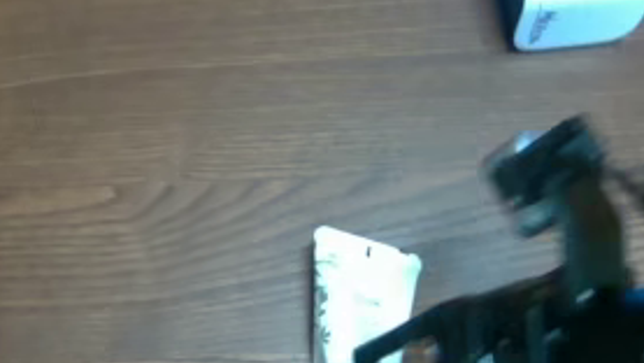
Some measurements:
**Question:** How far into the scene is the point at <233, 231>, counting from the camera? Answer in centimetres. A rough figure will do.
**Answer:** About 51 cm.

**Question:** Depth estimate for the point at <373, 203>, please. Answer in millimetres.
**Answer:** About 522 mm.

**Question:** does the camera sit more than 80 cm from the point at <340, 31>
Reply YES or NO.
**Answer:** NO.

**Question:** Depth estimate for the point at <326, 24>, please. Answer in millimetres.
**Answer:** About 570 mm.

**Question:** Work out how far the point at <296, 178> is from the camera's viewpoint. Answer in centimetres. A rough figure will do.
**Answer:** About 53 cm.

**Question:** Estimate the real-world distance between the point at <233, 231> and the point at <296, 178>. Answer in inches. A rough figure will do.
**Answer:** About 2 in.

